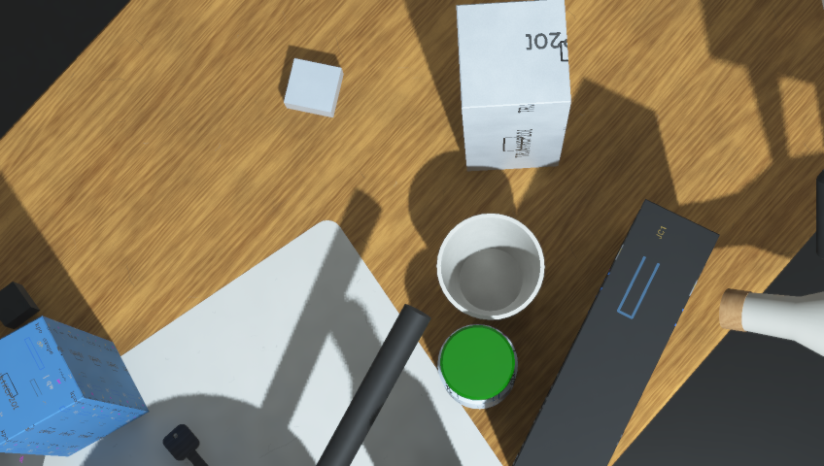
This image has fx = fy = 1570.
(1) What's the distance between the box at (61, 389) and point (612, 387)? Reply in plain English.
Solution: ~15.0 in
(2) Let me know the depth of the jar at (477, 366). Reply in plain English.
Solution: Somewhere near 45.9 in.
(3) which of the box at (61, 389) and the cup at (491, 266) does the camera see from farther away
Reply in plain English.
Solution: The farther one is the cup.
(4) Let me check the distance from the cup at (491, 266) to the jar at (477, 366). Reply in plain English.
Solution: Straight line: 5.2 in.
